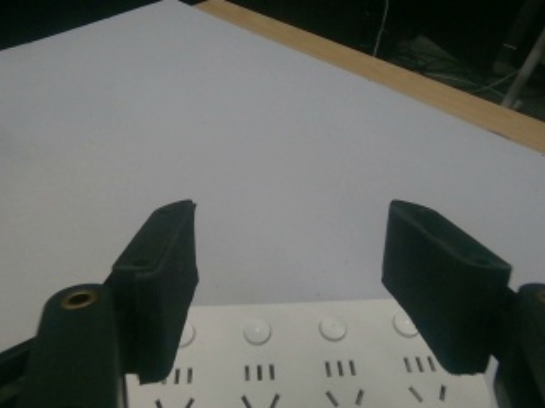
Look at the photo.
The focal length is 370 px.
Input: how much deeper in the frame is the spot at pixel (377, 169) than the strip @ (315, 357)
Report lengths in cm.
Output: 15.6
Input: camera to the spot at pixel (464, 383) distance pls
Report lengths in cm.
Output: 19.3
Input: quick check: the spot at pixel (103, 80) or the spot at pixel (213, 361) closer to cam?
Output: spot at pixel (213, 361)
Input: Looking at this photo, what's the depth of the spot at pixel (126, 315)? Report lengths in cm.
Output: 6.8
